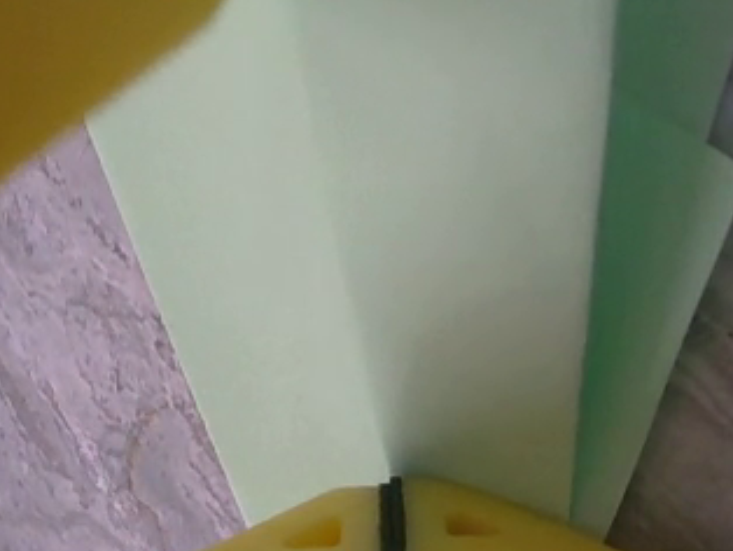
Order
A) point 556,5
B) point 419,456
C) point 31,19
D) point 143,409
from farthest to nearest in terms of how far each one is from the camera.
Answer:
1. point 143,409
2. point 419,456
3. point 556,5
4. point 31,19

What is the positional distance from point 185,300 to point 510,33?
0.186 feet

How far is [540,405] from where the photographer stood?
0.271 ft

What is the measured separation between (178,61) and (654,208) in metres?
0.055

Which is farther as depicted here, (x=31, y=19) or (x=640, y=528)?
(x=640, y=528)

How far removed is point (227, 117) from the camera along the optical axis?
3.82 inches

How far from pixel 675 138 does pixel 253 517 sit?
73 millimetres

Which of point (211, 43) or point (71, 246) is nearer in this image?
point (211, 43)

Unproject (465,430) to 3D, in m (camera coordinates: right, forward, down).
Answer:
(0.010, 0.089, 0.015)

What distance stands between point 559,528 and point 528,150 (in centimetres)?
3.3

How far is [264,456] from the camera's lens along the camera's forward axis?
11.0 cm

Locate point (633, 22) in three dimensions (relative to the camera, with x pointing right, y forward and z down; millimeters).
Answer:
(20, 65, -19)

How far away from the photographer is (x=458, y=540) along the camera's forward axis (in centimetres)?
7.9

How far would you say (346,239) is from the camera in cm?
9.0

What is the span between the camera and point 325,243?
0.093 m

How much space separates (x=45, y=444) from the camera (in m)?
0.151

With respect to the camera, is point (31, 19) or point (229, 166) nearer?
point (31, 19)

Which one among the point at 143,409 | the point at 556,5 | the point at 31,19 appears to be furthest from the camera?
the point at 143,409

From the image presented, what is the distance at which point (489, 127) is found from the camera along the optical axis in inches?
2.99

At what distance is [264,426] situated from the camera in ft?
0.355

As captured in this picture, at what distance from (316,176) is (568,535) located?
0.133 feet

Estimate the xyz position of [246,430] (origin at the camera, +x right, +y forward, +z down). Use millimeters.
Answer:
(-14, 111, 18)
